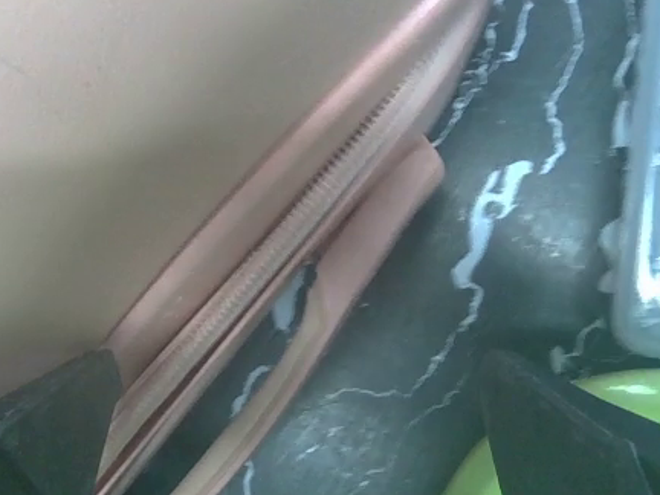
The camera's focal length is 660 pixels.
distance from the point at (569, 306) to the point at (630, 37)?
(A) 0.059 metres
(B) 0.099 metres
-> B
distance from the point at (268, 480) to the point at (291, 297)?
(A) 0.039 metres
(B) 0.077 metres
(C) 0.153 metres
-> B
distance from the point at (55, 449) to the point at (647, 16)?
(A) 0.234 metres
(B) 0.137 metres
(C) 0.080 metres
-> A
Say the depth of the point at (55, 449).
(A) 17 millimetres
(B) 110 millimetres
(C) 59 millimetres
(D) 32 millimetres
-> B
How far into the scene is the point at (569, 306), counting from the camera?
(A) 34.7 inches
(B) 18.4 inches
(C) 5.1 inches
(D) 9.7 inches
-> D
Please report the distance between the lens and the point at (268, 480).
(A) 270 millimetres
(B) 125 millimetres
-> A
